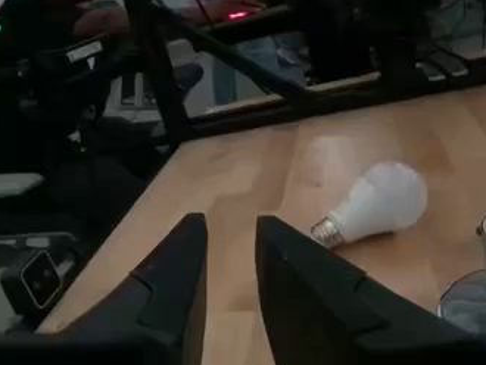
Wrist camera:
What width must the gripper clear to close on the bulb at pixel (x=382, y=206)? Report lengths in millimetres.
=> 45 mm
